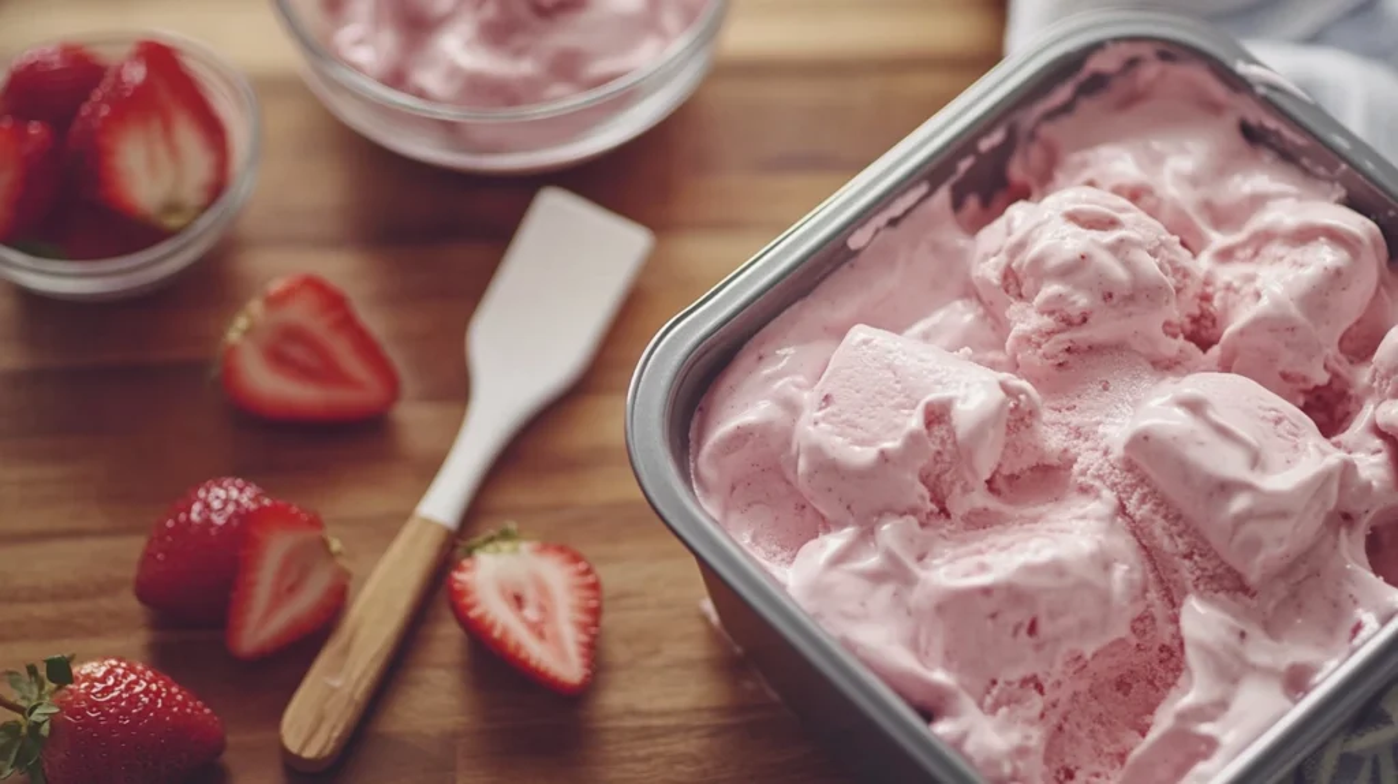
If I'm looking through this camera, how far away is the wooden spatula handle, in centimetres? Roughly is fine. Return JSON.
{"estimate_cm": 56}
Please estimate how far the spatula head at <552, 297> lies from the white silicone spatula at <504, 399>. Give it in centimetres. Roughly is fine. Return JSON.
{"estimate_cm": 3}
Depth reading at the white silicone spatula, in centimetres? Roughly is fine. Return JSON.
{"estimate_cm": 59}
